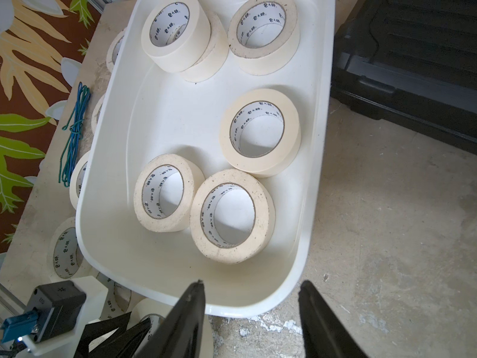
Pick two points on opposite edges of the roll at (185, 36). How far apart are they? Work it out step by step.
Physical size ~ 12.2 cm
Edge pixels: (141, 36), (210, 36)
Size in the image = 210 - 141 = 69 px
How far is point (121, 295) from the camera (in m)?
0.344
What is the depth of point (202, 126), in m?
0.357
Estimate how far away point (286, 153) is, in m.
0.259
